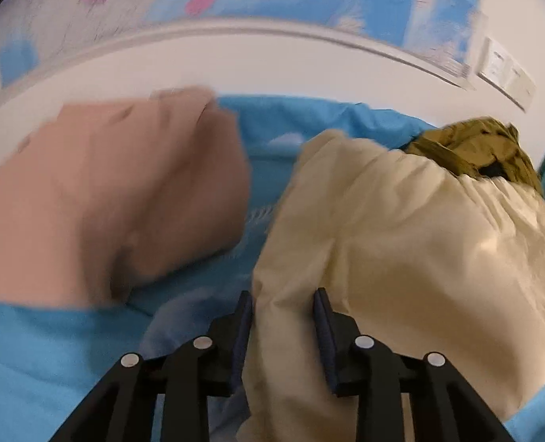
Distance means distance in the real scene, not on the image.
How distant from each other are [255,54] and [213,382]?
0.32 m

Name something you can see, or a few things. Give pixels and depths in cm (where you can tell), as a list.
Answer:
- tan-pink garment (100,202): 12.2 cm
- large cream garment (418,241): 13.3 cm
- blue cloth-covered table (41,360)

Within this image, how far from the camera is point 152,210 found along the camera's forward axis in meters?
0.13

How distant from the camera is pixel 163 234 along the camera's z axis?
0.14 m

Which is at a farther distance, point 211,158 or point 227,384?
point 211,158

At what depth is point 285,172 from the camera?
251 mm

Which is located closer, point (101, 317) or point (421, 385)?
point (421, 385)

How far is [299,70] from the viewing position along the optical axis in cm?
27.1

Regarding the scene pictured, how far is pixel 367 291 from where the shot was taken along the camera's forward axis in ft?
0.40

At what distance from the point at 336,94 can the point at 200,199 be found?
25.9 cm

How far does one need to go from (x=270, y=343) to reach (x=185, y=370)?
44 millimetres

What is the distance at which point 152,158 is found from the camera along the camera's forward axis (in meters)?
0.14

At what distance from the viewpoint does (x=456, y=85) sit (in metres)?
0.28

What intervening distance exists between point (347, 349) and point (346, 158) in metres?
0.14

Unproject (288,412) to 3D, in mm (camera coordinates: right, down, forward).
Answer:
(6, 75, 73)

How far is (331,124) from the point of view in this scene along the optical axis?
1.018 ft

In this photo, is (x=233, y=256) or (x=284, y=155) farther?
(x=284, y=155)

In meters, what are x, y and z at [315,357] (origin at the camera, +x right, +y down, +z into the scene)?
(0.018, 0.057, 0.089)
